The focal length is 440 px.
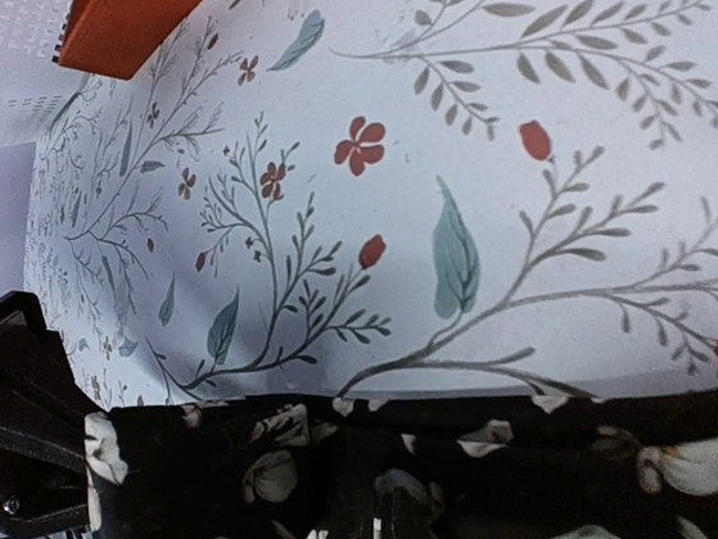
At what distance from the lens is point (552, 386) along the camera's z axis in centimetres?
8.3

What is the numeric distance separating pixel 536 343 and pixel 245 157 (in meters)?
0.113

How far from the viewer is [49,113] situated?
330 millimetres

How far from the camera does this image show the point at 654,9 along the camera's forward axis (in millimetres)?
67

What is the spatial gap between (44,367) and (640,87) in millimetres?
175

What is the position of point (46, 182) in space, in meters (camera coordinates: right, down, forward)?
(-0.335, -0.095, 0.384)

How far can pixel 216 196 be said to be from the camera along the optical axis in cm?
15.8

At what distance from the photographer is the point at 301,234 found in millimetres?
129

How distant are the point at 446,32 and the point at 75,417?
0.478 ft

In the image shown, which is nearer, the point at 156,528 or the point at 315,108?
the point at 156,528

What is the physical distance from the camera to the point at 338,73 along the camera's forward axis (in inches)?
4.77

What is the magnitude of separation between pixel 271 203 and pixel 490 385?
0.285ft

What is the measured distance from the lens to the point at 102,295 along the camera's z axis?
0.793ft

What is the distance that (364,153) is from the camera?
11.5 centimetres

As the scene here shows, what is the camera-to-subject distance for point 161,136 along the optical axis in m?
0.193

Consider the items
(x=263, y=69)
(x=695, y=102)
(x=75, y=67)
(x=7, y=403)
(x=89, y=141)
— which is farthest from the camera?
(x=89, y=141)

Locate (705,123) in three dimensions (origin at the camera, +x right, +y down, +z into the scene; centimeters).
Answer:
(6.6, -2.9, 6.3)

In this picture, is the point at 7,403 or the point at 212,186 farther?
the point at 212,186

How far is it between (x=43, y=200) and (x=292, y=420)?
17.85 inches

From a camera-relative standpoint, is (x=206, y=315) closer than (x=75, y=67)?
Yes

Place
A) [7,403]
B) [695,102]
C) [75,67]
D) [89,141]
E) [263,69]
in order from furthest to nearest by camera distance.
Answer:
[89,141]
[75,67]
[263,69]
[7,403]
[695,102]

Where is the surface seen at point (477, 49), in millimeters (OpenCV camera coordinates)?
(28, -53, 94)

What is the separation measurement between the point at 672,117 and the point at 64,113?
471 millimetres
